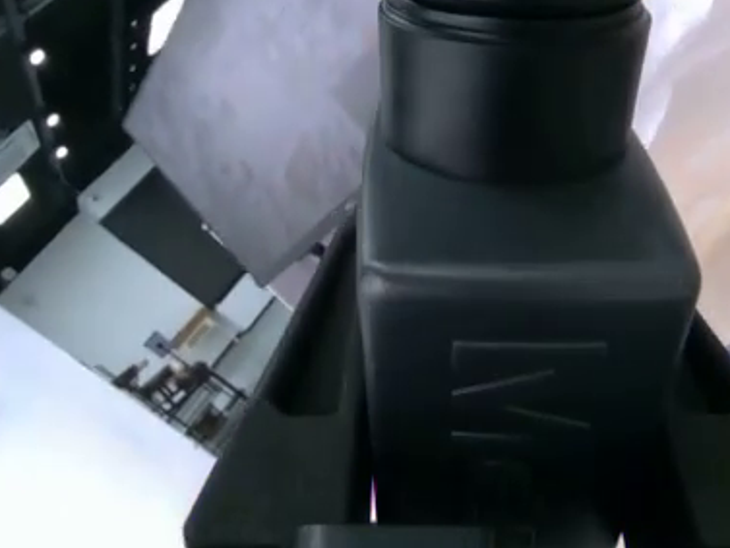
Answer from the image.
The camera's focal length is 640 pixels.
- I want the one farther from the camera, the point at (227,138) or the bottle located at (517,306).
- the point at (227,138)
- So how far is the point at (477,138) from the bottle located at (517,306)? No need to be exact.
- about 19 mm
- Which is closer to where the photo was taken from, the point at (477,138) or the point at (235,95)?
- the point at (477,138)
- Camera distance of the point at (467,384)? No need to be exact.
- about 68 mm
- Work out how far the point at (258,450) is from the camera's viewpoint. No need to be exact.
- about 75 mm
